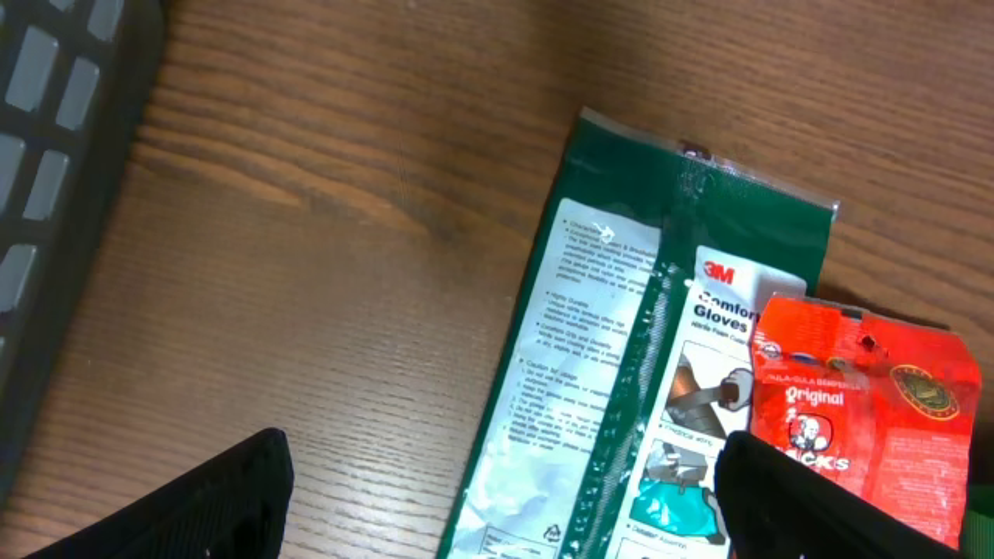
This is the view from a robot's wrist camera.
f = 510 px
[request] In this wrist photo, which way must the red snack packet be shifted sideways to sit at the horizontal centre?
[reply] left
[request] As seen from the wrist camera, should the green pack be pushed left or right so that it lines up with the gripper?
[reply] left
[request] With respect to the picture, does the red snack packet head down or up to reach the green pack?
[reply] up
